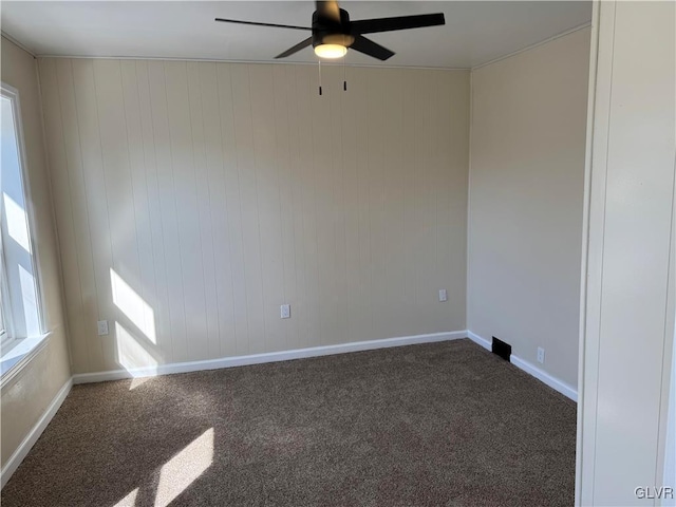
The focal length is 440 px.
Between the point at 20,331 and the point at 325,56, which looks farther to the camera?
the point at 20,331

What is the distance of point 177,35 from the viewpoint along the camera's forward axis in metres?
2.73

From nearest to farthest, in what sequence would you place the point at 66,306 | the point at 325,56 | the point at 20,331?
the point at 325,56, the point at 20,331, the point at 66,306

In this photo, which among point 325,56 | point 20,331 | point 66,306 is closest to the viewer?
point 325,56

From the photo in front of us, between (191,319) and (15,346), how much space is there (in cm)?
119

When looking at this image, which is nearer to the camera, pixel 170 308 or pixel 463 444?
pixel 463 444

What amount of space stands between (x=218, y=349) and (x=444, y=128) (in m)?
2.72

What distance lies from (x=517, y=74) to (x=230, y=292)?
2787 millimetres

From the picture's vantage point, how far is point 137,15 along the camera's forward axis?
7.84 feet

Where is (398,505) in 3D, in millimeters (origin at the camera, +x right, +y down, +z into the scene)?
(281, 1166, 2035)

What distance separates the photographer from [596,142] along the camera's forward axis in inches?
40.8

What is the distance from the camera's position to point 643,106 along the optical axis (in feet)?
2.98

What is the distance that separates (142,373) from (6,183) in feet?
5.55

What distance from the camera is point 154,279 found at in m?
3.46

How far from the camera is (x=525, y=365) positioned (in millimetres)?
3430

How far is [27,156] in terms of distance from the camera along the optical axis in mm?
2842

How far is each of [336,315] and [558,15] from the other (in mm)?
2661

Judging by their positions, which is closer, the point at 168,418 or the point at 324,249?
the point at 168,418

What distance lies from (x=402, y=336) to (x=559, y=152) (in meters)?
2.02

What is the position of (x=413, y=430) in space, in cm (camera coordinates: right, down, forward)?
(46, 107, 266)

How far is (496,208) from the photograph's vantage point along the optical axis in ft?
11.9

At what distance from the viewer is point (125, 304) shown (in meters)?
3.45

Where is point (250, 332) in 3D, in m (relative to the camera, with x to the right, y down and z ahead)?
(-0.73, 0.66, 3.71)
